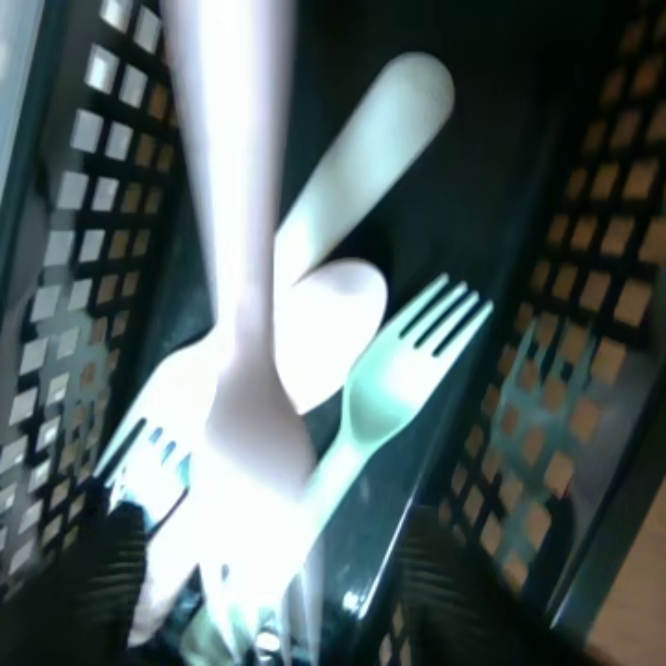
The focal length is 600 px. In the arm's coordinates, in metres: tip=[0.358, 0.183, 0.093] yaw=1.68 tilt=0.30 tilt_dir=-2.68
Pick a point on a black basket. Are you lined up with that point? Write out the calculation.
Black basket: at (594, 197)
Spot straight below the gripper: (301, 403)
Offset right in the image: about 0.070 m
Offset up in the image: about 0.060 m
Image right, in the arm's axes = (cos(yaw), sin(yaw)) = (cos(1.68), sin(1.68)) = (-0.109, 0.994)
Image up, in the arm's axes = (-sin(yaw), cos(yaw)) = (-0.994, -0.109)
Move = offset right * image right + offset up * image up = 0.070 * (-0.109, 0.994) + 0.060 * (-0.994, -0.109) = (-0.067, 0.063) m
Goal = tip + move = (0.358, 0.183) + (-0.067, 0.063) = (0.291, 0.246) m
Distance to move = sqrt((-0.067)^2 + 0.063^2) = 0.092 m
Lined up (within 0.02 m)? 0.092 >= 0.02, so no
